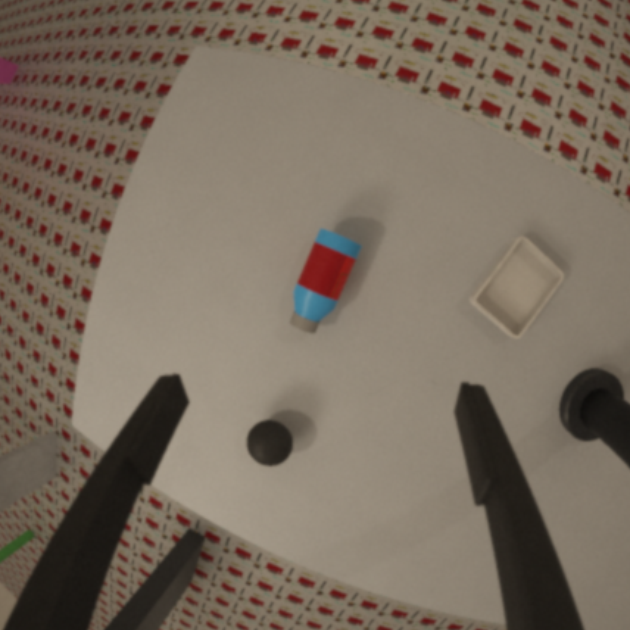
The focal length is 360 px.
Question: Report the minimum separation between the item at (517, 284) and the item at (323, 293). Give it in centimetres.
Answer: 13

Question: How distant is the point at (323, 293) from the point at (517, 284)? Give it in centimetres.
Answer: 21

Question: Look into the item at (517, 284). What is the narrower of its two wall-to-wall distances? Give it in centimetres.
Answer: 6

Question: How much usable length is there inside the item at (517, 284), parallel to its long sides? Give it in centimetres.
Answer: 9

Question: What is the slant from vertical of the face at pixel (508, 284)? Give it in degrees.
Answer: 90

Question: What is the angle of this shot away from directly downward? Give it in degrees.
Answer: 13

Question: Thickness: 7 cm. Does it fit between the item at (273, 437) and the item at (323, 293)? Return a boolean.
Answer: true

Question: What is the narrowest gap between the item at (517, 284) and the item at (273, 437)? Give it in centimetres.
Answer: 25

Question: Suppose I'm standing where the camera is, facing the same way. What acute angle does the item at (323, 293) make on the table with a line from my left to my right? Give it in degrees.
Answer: 67

